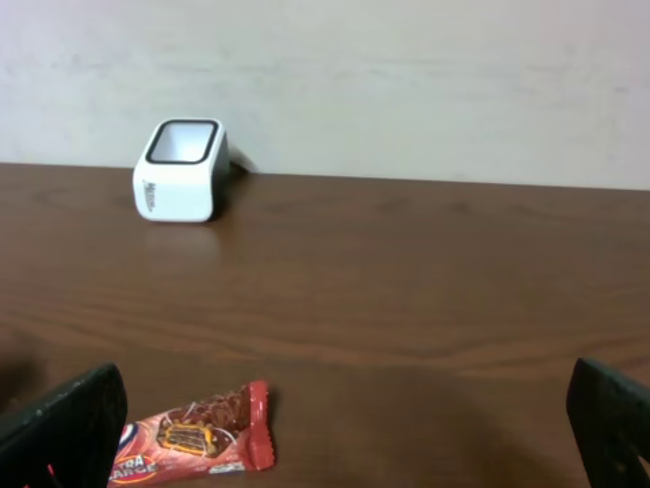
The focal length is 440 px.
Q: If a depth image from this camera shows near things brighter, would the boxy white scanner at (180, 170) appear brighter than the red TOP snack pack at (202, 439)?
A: no
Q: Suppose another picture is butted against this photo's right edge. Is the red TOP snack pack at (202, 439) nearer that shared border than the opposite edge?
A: no
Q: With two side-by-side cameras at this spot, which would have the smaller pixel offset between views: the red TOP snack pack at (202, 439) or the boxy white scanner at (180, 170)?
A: the boxy white scanner
